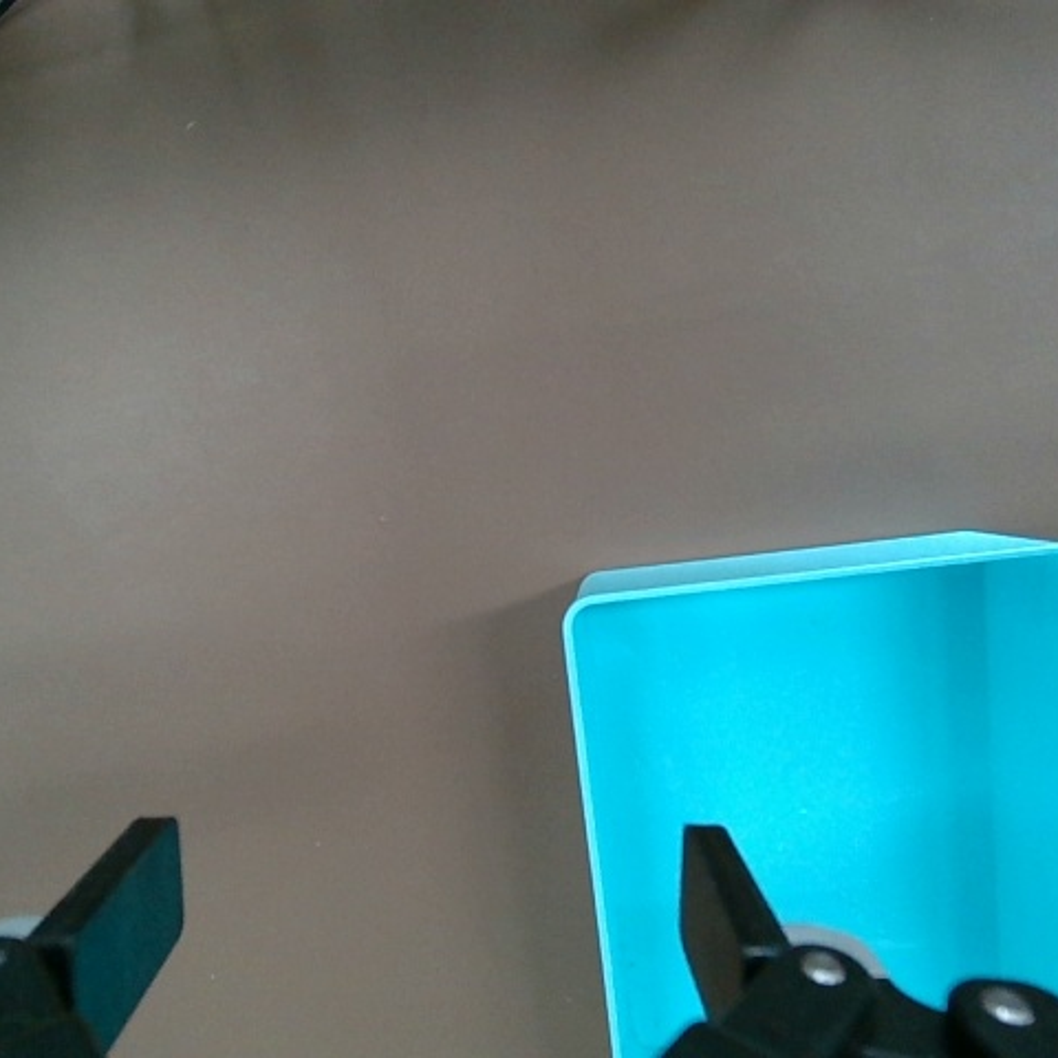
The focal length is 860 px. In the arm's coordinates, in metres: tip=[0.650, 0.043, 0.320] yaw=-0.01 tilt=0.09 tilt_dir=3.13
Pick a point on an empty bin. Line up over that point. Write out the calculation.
Empty bin: at (843, 770)
Where the gripper would land: (520, 572)
Error right in the image ≈ 0.180 m
Error up in the image ≈ -0.112 m
Image right, in the arm's axes = (cos(yaw), sin(yaw)) = (cos(-0.01), sin(-0.01)) = (1.000, -0.010)
Image up, in the arm's axes = (-sin(yaw), cos(yaw)) = (0.010, 1.000)
Move = error right × image right + error up × image up = 0.180 × (1.000, -0.010) + (-0.112) × (0.010, 1.000) = (0.179, -0.114) m
New position = tip + move = (0.650, 0.043) + (0.179, -0.114) = (0.829, -0.071) m
Length of the move = √(0.179² + (-0.114)²) = 0.212 m
Already lined up (within 0.02 m)? 0.212 ≥ 0.02, so no
